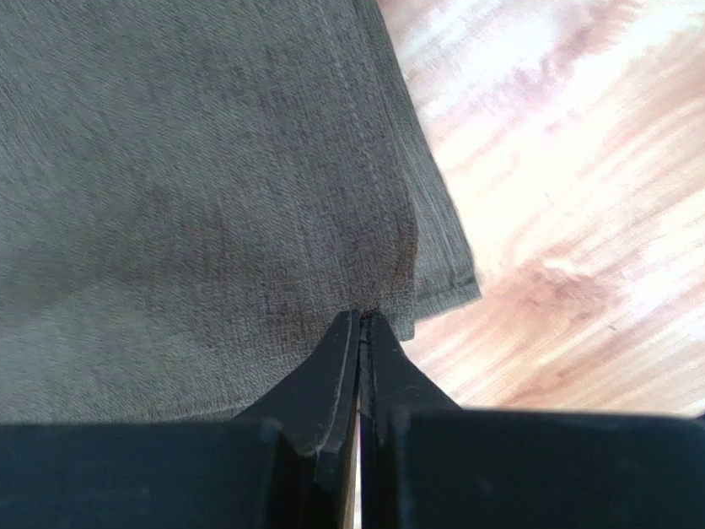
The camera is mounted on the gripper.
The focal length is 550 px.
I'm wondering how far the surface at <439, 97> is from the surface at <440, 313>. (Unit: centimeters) Roughly 9.5 centimeters.
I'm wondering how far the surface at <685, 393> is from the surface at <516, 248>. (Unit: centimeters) Roughly 12.9 centimeters.
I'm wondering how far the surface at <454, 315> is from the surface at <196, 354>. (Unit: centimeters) Roughly 11.6 centimeters.
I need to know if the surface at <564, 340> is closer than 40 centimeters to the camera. Yes.
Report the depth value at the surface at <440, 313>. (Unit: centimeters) Roughly 24.1 centimeters.
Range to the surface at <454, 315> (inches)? Roughly 9.5 inches.
